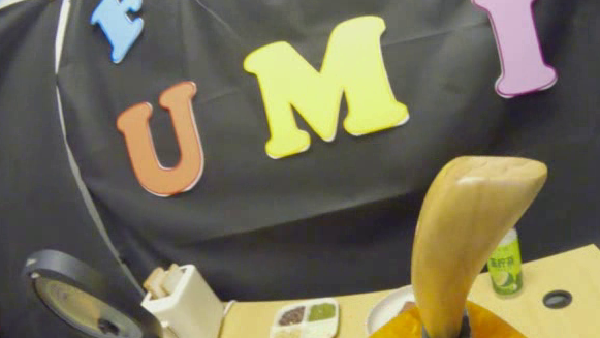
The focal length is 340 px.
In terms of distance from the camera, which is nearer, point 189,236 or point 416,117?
point 416,117

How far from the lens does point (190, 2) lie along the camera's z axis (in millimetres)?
810

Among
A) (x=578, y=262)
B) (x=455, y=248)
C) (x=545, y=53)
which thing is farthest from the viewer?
(x=545, y=53)

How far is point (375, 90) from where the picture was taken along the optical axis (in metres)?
0.740

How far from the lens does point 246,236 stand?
2.926 ft

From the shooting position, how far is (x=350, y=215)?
2.659 ft

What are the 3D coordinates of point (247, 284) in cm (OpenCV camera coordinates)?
(-18.2, 37.2, 93.3)

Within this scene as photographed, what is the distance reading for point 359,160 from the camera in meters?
0.784

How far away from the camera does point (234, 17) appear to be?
2.611 feet

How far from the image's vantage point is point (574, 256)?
0.472 metres

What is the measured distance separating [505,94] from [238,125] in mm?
663

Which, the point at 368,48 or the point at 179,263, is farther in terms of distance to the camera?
the point at 179,263

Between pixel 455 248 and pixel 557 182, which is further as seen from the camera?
pixel 557 182

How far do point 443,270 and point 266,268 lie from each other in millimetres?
877

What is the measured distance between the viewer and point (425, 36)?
672 mm

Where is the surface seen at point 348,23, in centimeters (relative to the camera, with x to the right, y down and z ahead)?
(8.6, -39.1, 72.4)

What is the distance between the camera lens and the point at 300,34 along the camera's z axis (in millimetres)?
765

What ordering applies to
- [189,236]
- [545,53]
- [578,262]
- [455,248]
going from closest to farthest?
[455,248]
[578,262]
[545,53]
[189,236]

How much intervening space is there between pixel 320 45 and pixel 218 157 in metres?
0.407

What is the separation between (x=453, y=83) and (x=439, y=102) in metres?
0.062

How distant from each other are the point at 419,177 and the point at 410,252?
0.232 meters

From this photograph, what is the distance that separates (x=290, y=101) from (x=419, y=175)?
0.374 meters

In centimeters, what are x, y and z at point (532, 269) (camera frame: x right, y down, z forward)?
(44.4, 23.6, 51.2)
